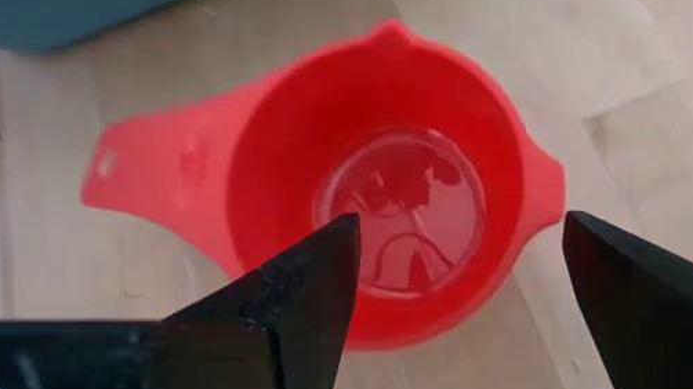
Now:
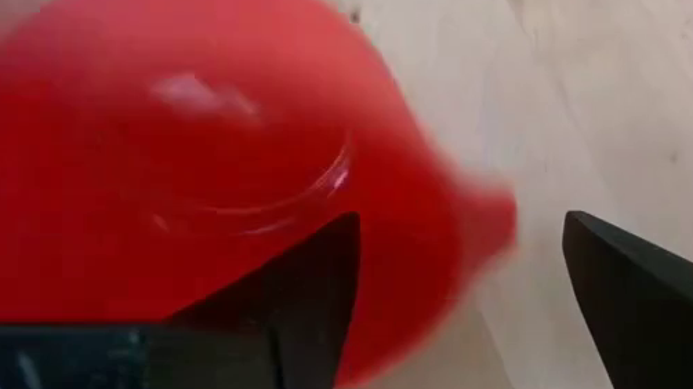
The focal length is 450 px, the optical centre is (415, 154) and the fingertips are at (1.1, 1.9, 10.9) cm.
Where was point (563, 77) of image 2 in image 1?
[643, 213]
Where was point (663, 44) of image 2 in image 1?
out of view
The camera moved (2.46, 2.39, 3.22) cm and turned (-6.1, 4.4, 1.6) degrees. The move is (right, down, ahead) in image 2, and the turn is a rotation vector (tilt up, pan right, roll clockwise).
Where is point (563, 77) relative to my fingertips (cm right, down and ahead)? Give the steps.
Same point in image 1: (643, 213)
Lens distortion: small
With the camera's turn undone = (643, 213) rotated by (6.1, -4.4, -1.6) degrees = (600, 158)
Shift in y = 158 - 77 = 81 px
Pixels from centre = 158 - 154 = 4 px
Depth = (focal length × move down - pixels from centre × move ahead) / shift = (450 × 2.39 - 4 × 3.22) / 81 = (1075.5 - 12.88) / 81 = 1062.62 / 81 = 13.1 cm
Right of the camera = (x - centre x) × depth / focal length = (563 - 415) × 13.1 / 450 = 4.3 cm
Down from the camera = (y - centre y) × depth / focal length = (77 - 154) × 13.1 / 450 = -2.2 cm
From the fingertips = (right, down, depth) - fingertips = (4.3, -2.2, 13.1) - (1.1, 1.9, 10.9) = (3.2, -4.1, 2.2) cm
Would closing now pinch that exact spot? no
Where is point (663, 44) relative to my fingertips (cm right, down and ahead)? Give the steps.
Same point in image 1: out of view, so can't triangulate
Depth ≈ 13.3 cm
Right of the camera = (x - centre x) × depth / focal length = (663 - 415) × 13.3 / 450 = 7.3 cm
Down from the camera = (y - centre y) × depth / focal length = (44 - 154) × 13.3 / 450 = -3.3 cm
From the fingertips = (right, down, depth) - fingertips = (7.3, -3.3, 13.3) - (1.1, 1.9, 10.9) = (6.2, -5.2, 2.4) cm
Would closing now pinch that exact spot? no
